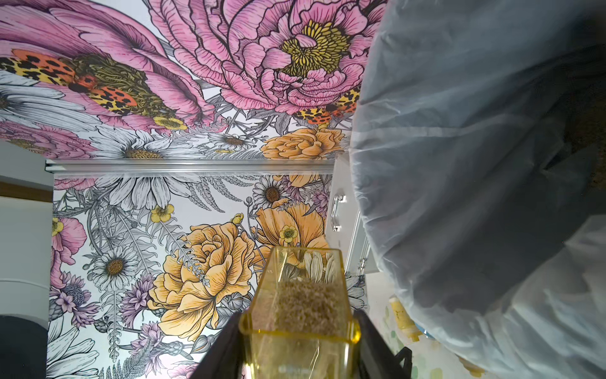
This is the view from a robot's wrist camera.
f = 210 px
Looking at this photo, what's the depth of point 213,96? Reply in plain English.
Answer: Looking through the camera, point 213,96 is about 36.9 centimeters away.
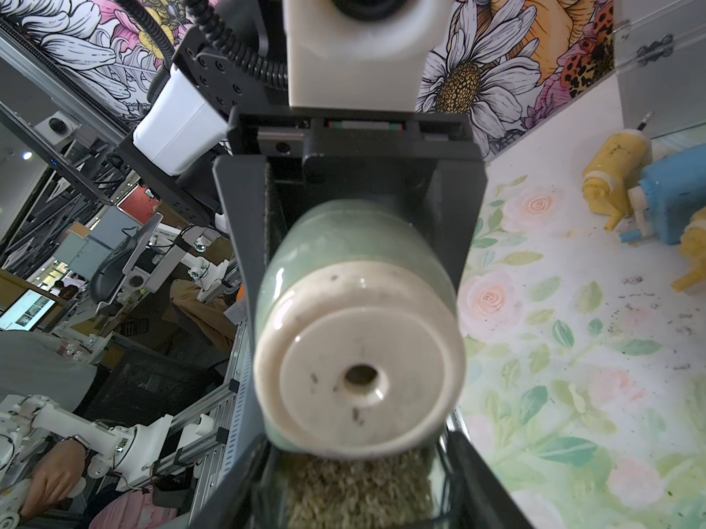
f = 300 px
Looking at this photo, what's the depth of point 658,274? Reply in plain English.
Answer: Looking through the camera, point 658,274 is about 32.9 centimeters away.
